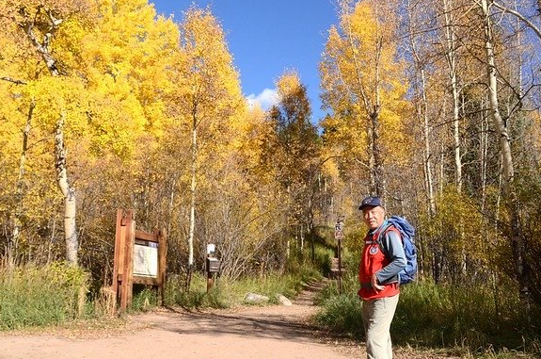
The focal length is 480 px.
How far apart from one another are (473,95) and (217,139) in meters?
9.08

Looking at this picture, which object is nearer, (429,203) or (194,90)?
(429,203)

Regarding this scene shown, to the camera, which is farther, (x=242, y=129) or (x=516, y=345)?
(x=242, y=129)

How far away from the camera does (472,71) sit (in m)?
14.1

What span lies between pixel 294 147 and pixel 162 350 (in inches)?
809

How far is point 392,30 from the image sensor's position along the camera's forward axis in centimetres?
1473

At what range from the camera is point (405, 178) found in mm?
16672

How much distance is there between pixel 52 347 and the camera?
6.50 m

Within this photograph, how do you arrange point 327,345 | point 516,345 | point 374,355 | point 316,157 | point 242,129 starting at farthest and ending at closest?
point 316,157 → point 242,129 → point 327,345 → point 516,345 → point 374,355

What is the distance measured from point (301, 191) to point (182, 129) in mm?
8358

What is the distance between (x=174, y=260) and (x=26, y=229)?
471cm

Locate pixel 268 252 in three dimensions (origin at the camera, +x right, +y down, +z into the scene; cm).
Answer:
(-8, 302, 1962)

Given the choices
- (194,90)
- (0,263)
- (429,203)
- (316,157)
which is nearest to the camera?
(0,263)

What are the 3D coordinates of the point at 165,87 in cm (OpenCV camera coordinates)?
(-423, -370, 1897)

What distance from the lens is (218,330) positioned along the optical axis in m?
9.21

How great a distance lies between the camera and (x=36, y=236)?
15.2m

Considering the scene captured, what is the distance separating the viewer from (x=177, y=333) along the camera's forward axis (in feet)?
28.2

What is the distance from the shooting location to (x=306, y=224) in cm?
3077

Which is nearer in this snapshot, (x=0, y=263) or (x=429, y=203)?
(x=0, y=263)

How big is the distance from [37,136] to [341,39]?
35.7ft

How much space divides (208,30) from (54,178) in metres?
7.00

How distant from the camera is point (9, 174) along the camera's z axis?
1447cm

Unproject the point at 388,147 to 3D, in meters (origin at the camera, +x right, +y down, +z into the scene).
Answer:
(4.71, -1.28, 19.10)
